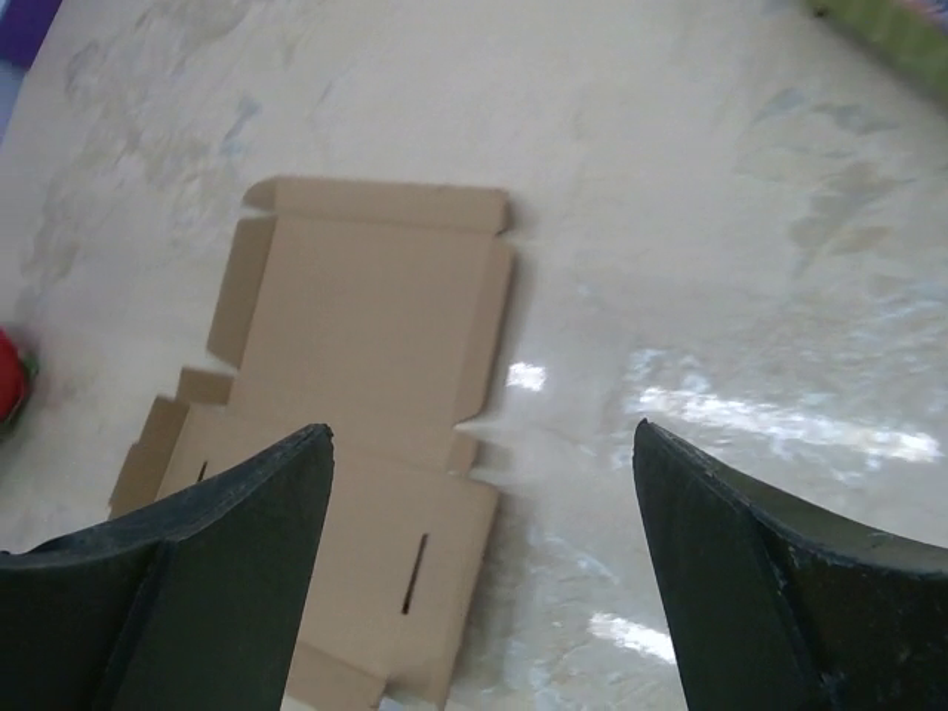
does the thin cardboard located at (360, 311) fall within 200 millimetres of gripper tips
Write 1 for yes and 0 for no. 0
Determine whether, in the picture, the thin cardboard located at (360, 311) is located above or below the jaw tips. above
